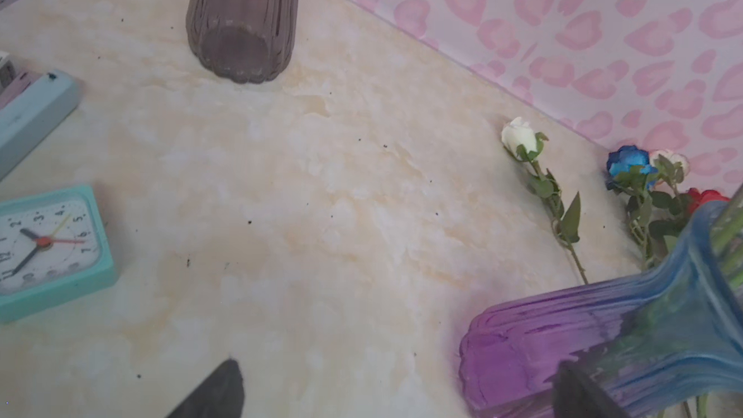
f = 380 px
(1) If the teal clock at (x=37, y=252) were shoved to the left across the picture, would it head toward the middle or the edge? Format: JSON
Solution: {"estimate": "the edge"}
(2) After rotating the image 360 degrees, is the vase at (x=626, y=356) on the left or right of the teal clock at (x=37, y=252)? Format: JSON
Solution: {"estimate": "right"}
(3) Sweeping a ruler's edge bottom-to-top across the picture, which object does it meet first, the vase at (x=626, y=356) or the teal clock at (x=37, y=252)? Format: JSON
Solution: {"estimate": "the vase"}
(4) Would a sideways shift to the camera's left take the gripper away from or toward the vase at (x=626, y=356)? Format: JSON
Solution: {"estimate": "away from"}
